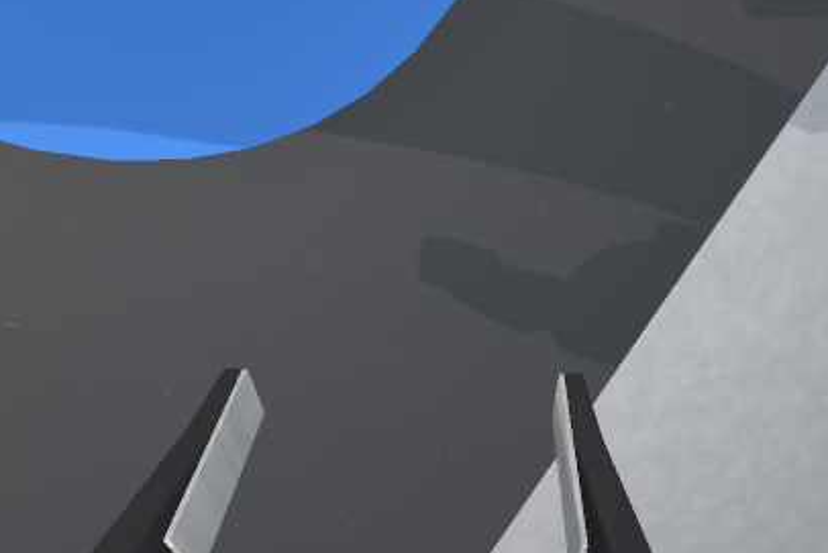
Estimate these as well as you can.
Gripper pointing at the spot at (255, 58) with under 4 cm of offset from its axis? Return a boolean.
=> False
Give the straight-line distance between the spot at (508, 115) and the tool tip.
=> 10.3 cm.
